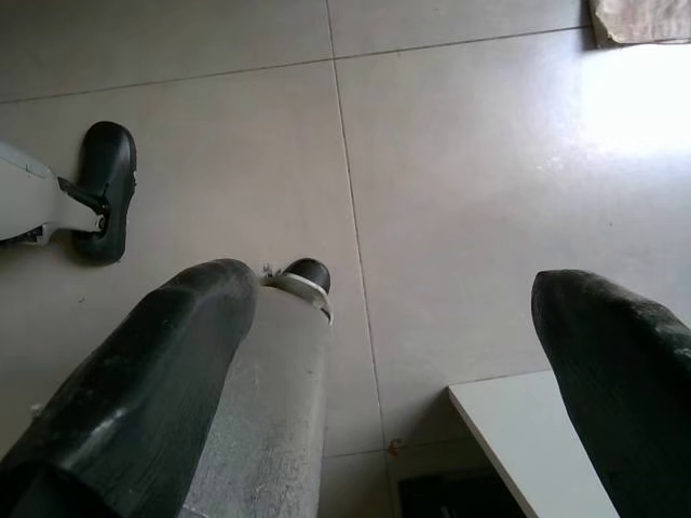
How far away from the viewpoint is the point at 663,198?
63.8cm

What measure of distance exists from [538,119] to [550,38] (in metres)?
0.11

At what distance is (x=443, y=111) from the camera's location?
615 mm

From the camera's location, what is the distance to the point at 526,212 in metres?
0.63

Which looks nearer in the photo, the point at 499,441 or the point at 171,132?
the point at 499,441

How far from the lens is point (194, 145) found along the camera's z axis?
609 mm

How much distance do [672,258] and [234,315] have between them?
0.76 meters

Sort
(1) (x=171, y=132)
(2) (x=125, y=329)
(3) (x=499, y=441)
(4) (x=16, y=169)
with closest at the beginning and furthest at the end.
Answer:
(2) (x=125, y=329), (4) (x=16, y=169), (3) (x=499, y=441), (1) (x=171, y=132)

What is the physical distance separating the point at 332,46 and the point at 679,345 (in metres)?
0.62

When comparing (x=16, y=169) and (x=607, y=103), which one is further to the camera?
(x=607, y=103)

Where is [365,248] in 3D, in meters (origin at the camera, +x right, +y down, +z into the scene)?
(0.027, -0.009, 0.633)

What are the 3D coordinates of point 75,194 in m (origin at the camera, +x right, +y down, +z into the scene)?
(-0.329, -0.073, 0.523)

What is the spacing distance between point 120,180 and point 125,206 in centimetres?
3.6

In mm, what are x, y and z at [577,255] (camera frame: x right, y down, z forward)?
(342, 0, 643)

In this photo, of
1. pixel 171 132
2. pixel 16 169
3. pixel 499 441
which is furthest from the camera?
pixel 171 132

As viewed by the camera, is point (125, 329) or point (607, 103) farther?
point (607, 103)

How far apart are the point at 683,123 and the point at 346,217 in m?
0.51

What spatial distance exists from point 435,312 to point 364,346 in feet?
0.39

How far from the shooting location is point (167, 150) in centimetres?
61.0

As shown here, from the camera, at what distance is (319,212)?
624 millimetres

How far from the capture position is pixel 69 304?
0.62 m

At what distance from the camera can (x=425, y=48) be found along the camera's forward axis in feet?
1.99

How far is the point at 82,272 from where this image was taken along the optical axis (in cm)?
62.3
